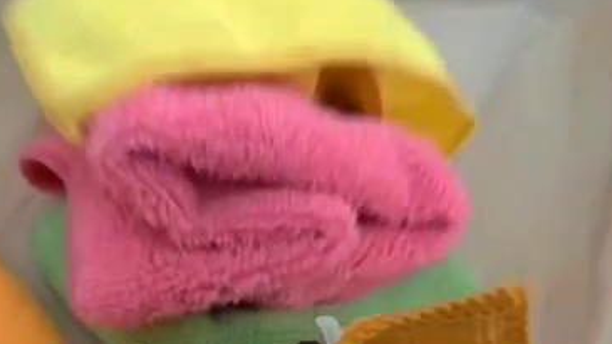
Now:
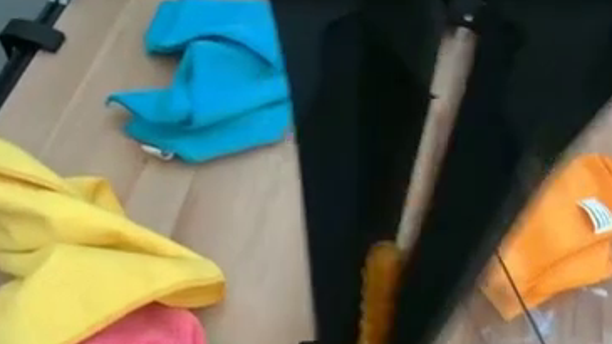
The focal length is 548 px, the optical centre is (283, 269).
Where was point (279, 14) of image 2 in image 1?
moved
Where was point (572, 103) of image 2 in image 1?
moved
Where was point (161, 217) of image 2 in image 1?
hidden
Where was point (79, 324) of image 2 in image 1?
[249, 37]
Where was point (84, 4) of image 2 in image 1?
out of view
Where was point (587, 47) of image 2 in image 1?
moved
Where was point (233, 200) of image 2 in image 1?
[455, 33]
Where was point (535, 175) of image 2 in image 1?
moved
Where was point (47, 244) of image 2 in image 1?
out of view
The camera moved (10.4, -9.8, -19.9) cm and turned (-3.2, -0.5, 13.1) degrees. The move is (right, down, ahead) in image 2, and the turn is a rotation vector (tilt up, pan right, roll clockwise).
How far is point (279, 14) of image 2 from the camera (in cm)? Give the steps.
Match in image 1: it moved, so can't triangulate
Depth: about 8.6 cm
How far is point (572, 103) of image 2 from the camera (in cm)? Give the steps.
Match in image 1: it moved, so can't triangulate
Depth: about 7.0 cm
